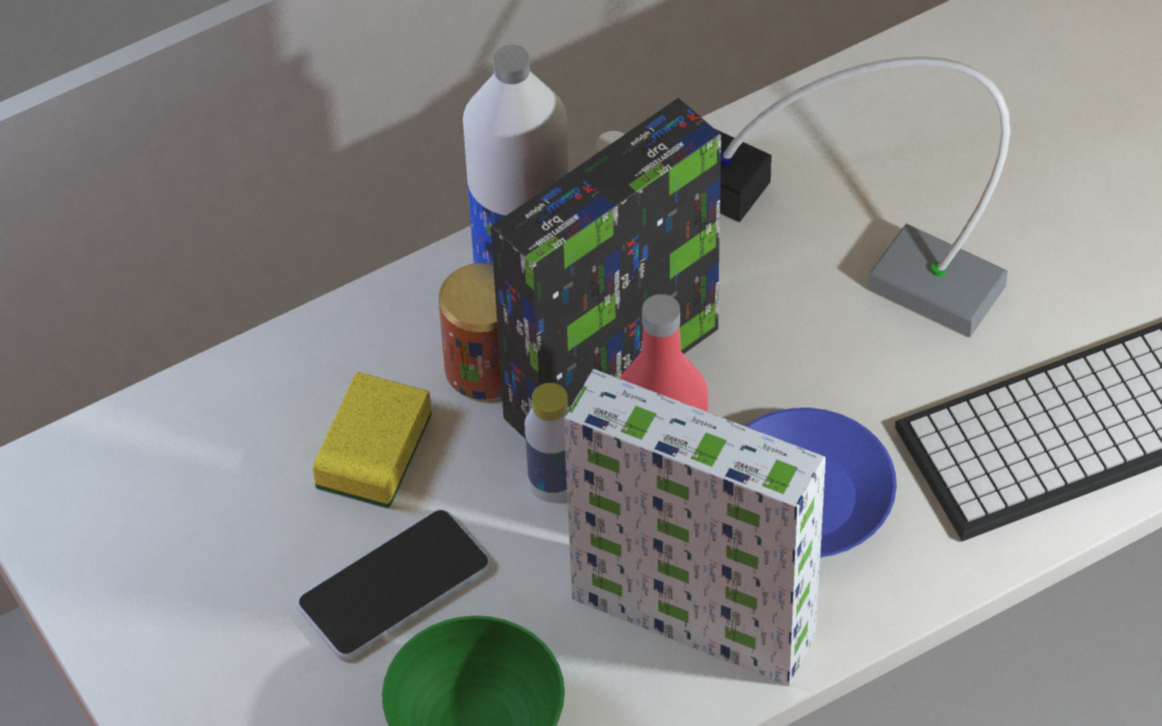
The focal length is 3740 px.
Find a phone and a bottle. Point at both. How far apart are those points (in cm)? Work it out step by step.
Phone: pixel (393, 583), depth ~ 316.2 cm
Bottle: pixel (546, 443), depth ~ 314.6 cm
Offset across the image ~ 17.6 cm
Depth offset = 316.2 - 314.6 = 1.6 cm
Straight-line distance = sqrt(offset across the image**2 + depth offset**2) = sqrt(17.6**2 + 1.6**2) = 17.7 cm
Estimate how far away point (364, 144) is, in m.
3.643
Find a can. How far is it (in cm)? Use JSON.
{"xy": [470, 332], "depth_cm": 319.8}
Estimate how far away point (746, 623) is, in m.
3.058
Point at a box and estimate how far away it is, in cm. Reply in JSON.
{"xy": [608, 258], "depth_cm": 310.4}
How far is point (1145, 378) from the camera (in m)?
3.263
